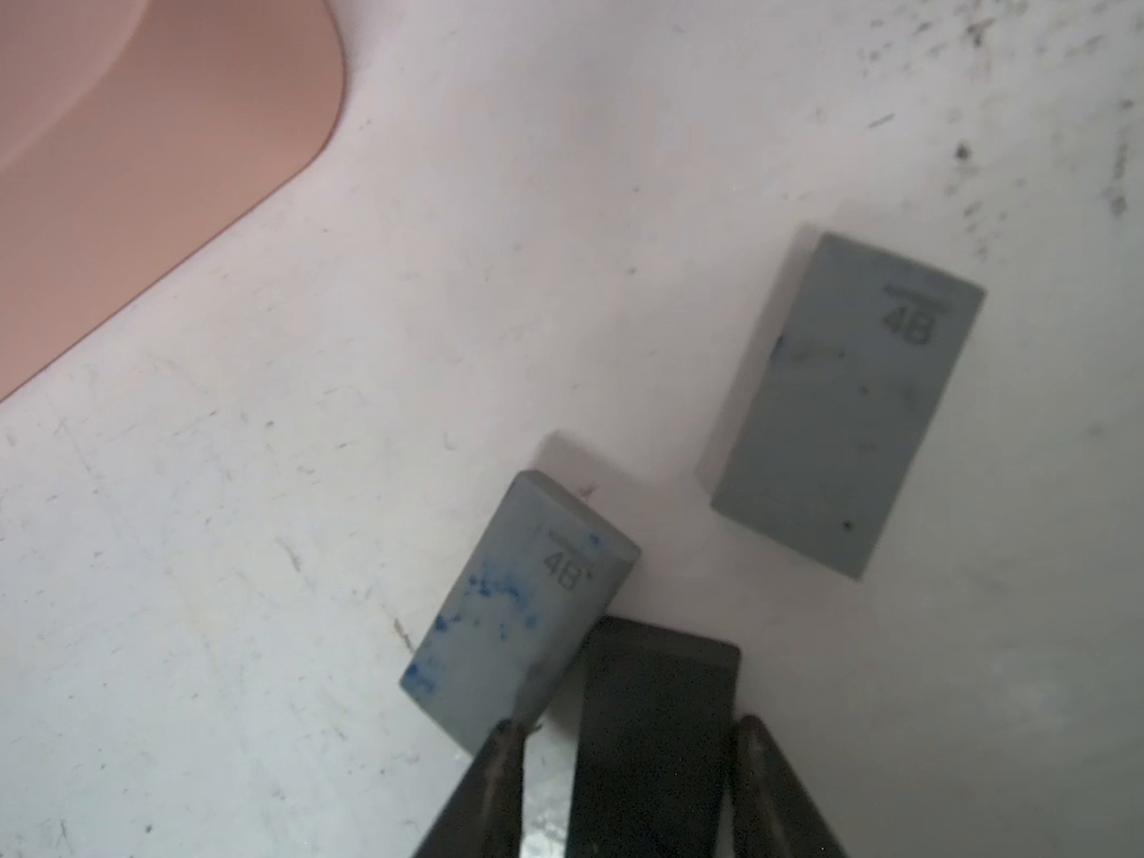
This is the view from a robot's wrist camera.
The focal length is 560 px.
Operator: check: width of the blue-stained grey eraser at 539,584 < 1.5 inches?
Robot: yes
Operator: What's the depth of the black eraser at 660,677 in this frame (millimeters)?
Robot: around 90 millimeters
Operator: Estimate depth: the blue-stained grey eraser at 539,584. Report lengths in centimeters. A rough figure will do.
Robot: around 10 centimeters
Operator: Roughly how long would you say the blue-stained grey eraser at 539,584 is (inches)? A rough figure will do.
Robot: around 2 inches
